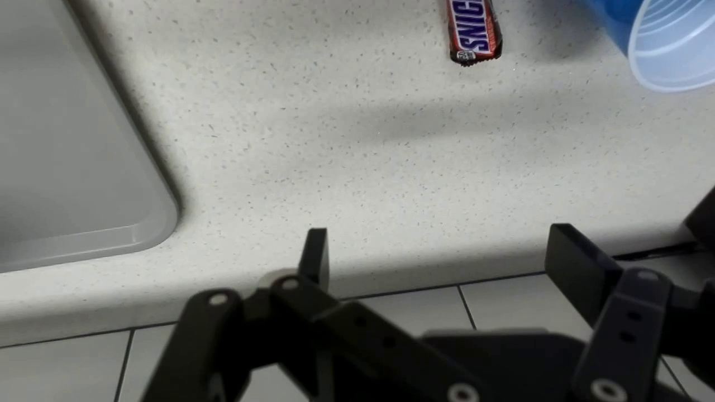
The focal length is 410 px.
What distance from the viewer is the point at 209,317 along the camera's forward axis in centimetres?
9.9

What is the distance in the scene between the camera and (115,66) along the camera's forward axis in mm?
268

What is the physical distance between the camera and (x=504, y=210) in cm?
44.4

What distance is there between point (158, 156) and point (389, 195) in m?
0.204

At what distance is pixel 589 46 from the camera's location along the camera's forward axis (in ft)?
1.037

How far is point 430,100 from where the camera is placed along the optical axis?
32.7cm

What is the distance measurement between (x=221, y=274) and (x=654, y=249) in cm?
56.5

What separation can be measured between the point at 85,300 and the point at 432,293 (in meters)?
0.397

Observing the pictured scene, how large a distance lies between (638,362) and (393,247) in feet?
1.263

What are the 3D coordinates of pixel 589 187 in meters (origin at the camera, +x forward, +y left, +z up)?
(0.441, -0.246, 0.009)

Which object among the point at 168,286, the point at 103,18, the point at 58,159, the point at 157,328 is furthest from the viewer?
the point at 157,328

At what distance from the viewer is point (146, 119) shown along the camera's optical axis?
0.298 meters

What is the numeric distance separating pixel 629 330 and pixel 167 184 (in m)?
0.324

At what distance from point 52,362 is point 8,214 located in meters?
0.218

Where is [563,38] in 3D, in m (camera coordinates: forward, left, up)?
(0.308, -0.152, 0.119)

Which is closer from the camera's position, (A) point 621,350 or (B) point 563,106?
(A) point 621,350

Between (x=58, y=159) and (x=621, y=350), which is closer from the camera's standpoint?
(x=621, y=350)

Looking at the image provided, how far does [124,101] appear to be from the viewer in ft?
0.938

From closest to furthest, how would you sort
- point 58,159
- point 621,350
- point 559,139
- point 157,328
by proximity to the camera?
point 621,350 → point 58,159 → point 559,139 → point 157,328

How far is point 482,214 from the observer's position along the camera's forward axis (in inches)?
17.41

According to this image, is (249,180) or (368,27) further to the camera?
(249,180)

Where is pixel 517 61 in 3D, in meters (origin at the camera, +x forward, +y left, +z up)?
(0.315, -0.121, 0.104)

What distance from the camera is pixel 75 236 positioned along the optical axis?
0.361 meters
